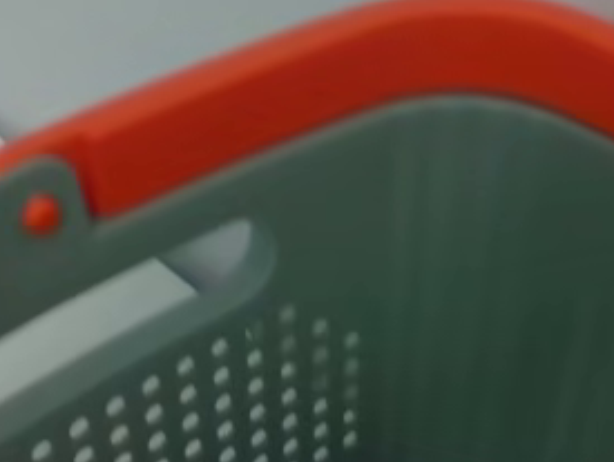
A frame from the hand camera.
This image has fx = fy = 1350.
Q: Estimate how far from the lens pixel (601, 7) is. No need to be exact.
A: It's about 0.34 m away.
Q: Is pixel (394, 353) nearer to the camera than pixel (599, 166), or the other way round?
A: It looks like pixel (599, 166) is nearer.
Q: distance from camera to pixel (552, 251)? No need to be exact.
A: Looks like 0.35 m.
